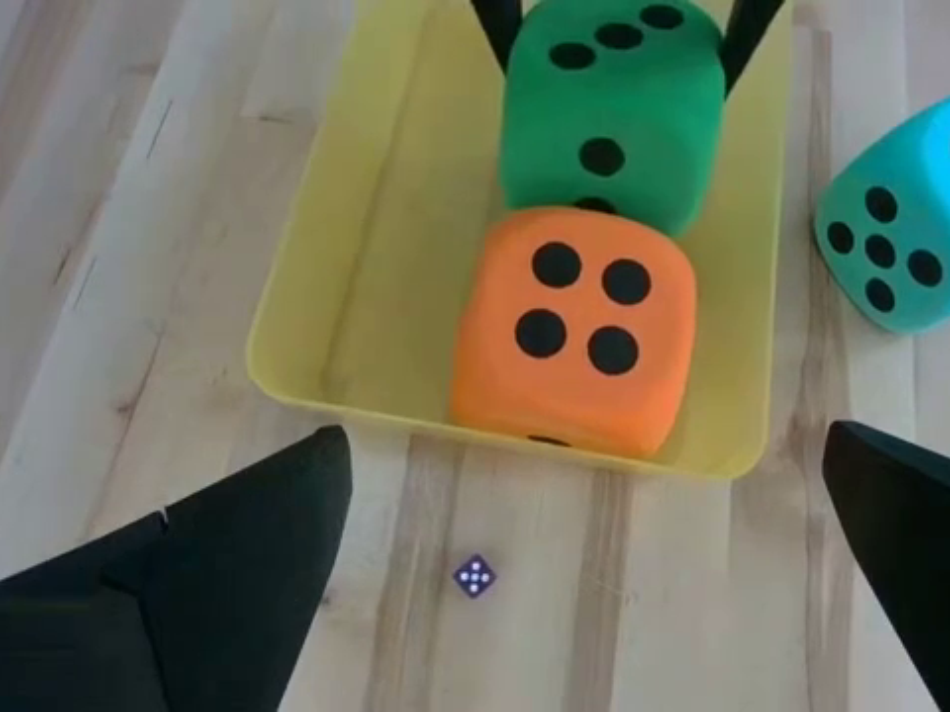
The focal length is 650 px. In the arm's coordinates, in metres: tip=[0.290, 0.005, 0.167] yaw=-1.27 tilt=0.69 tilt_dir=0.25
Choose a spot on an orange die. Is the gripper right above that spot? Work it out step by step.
Orange die: pixel (572, 327)
Where the gripper would land: (546, 533)
Error right in the picture ≈ 0.005 m
Error up in the picture ≈ 0.062 m
Picture right, in the arm's axes = (cos(yaw), sin(yaw)) = (cos(-1.27), sin(-1.27)) = (0.296, -0.955)
Picture up, in the arm's axes = (-sin(yaw), cos(yaw)) = (0.955, 0.296)
Move = error right * picture right + error up * picture up = 0.005 * (0.296, -0.955) + 0.062 * (0.955, 0.296) = (0.061, 0.014) m
New position = tip + move = (0.290, 0.005) + (0.061, 0.014) = (0.351, 0.019) m
Length of the move = sqrt(0.061^2 + 0.014^2) = 0.063 m
Lined up (within 0.02 m)? 0.063 >= 0.02, so no
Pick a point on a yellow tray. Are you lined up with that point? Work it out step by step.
Yellow tray: pixel (392, 238)
Where the gripper would land: (546, 533)
Error right in the picture ≈ -0.075 m
Error up in the picture ≈ 0.136 m
Picture right, in the arm's axes = (cos(yaw), sin(yaw)) = (cos(-1.27), sin(-1.27)) = (0.296, -0.955)
Picture up, in the arm's axes = (-sin(yaw), cos(yaw)) = (0.955, 0.296)
Move = error right * picture right + error up * picture up = -0.075 * (0.296, -0.955) + 0.136 * (0.955, 0.296) = (0.108, 0.112) m
New position = tip + move = (0.290, 0.005) + (0.108, 0.112) = (0.398, 0.117) m
Length of the move = sqrt(0.108^2 + 0.112^2) = 0.156 m
Lined up (within 0.02 m)? 0.156 >= 0.02, so no
